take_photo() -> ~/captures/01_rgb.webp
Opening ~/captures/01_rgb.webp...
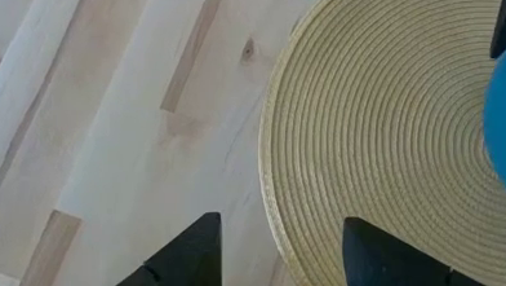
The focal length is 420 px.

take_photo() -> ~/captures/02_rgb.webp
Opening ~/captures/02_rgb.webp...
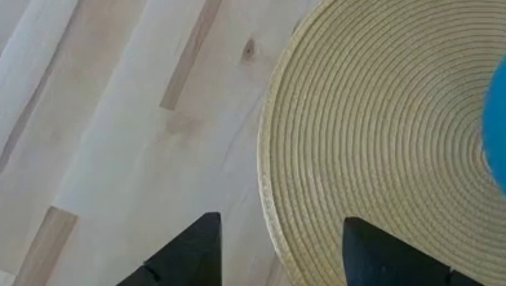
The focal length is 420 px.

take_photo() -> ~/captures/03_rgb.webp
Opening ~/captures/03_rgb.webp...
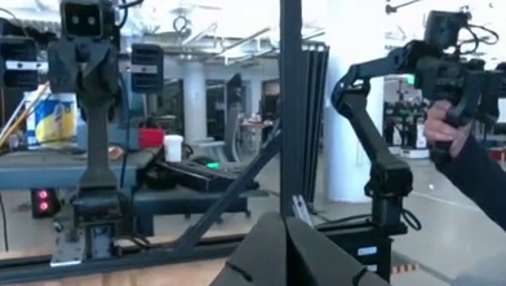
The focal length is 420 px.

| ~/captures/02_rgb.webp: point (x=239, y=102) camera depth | 32 cm. |
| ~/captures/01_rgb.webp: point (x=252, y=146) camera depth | 31 cm. |
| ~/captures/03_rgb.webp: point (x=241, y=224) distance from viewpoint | 72 cm. |
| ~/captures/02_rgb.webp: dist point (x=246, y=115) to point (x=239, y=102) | 1 cm. |
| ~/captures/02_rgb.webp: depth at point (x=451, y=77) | 33 cm. |
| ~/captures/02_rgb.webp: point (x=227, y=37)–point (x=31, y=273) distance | 22 cm. |
